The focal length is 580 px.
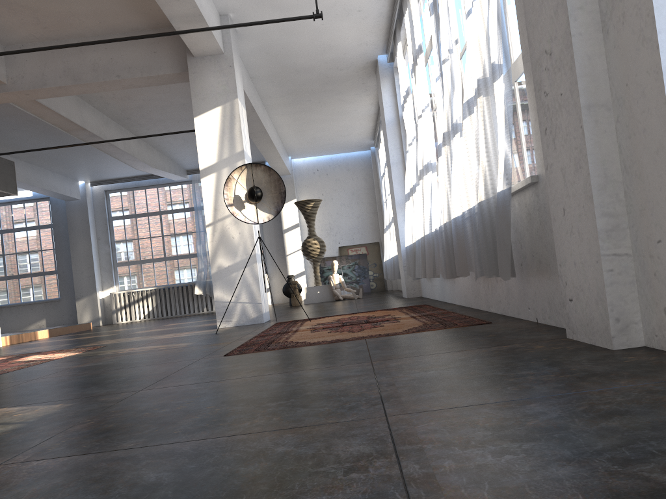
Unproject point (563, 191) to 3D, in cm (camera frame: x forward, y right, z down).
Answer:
(258, 92, -32)

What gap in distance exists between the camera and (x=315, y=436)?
1.52 metres

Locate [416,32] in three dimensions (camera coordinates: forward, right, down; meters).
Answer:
(6.56, 0.67, -2.62)

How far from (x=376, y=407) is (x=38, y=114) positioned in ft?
29.5

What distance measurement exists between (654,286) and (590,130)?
25.8 inches

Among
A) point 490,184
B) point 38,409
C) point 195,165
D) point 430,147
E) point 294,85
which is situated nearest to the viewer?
point 38,409

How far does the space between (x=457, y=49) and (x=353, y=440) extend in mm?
4046

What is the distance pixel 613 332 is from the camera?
227 cm

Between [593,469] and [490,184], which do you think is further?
[490,184]

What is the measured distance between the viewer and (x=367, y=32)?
8.40 meters

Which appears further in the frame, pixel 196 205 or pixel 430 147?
pixel 196 205

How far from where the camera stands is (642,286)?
2234 mm

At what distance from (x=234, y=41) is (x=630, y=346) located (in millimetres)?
6814

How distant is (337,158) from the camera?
16.3 metres

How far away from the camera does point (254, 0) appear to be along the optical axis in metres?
7.11

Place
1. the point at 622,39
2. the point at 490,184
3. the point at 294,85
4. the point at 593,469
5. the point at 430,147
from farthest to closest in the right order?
1. the point at 294,85
2. the point at 430,147
3. the point at 490,184
4. the point at 622,39
5. the point at 593,469

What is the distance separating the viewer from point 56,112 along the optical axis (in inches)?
347

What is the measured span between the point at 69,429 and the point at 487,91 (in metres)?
2.99

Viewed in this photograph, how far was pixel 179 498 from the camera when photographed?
3.83ft

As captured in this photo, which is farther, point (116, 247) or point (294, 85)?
point (116, 247)

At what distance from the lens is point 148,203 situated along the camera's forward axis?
16.2 metres

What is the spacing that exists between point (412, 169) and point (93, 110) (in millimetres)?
5879

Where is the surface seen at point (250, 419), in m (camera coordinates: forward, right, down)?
(1.82, -0.34, 0.50)
